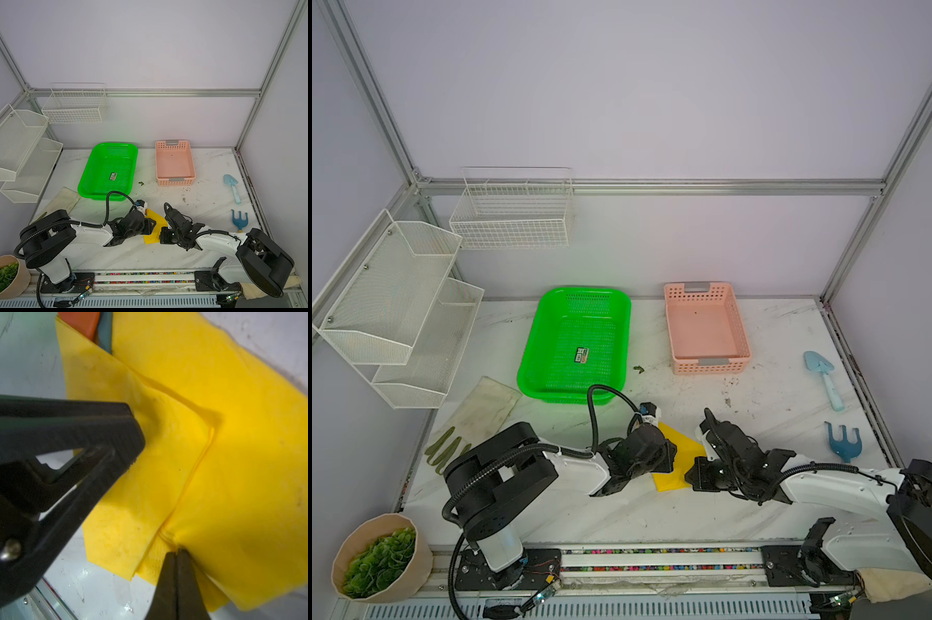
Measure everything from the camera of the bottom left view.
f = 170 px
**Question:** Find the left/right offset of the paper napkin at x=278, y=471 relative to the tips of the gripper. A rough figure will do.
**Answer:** Laterally, the paper napkin at x=278, y=471 lies away from the gripper tips by 0.04 m to the right.

